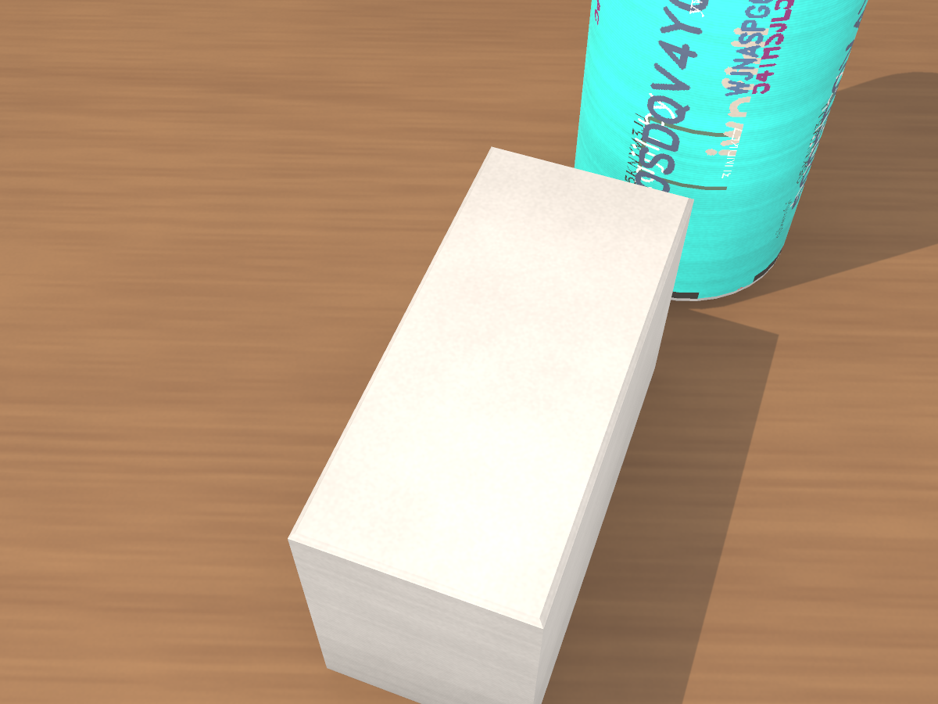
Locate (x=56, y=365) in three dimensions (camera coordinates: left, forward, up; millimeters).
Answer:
(95, 252, -3)

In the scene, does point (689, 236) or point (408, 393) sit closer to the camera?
point (408, 393)

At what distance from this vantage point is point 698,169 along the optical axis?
22.3 centimetres

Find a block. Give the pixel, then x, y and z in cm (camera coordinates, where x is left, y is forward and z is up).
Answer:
[492,437], at (-0.4, 17.4, -1.4)

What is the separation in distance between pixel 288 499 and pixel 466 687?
6.3cm

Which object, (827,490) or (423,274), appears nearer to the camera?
(827,490)

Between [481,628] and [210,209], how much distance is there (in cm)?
15.5

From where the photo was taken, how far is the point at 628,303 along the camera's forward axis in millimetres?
189

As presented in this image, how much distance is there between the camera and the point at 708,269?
248 millimetres

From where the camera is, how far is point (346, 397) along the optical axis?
0.808 feet

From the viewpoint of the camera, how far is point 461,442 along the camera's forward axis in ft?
0.568

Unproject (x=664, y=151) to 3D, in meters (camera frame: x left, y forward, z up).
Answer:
(-0.040, 0.222, 0.041)

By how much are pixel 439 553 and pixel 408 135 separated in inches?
6.34

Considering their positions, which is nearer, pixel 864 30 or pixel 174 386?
pixel 174 386

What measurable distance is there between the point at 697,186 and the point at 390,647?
112 mm

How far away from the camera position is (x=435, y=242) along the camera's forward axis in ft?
0.897

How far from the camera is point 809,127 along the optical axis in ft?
0.728

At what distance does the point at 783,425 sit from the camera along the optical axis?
24.2cm
